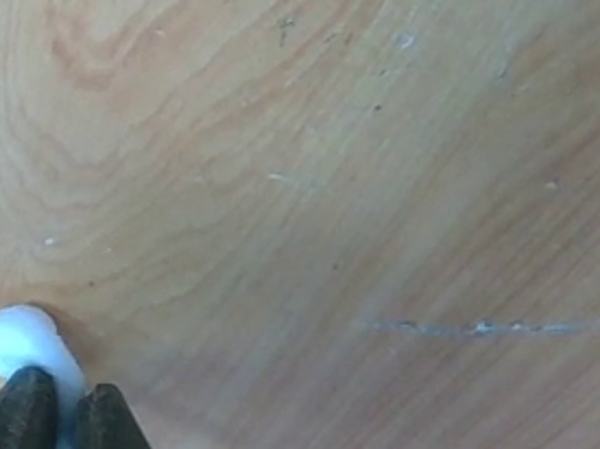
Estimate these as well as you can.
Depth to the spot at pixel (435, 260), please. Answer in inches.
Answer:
Approx. 5.3 in
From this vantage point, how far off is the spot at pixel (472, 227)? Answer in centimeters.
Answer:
Approx. 13.1 cm
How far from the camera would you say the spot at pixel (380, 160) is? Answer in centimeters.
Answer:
Approx. 12.8 cm
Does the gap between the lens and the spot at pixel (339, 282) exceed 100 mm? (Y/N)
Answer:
Y
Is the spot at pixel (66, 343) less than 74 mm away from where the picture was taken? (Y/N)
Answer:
N
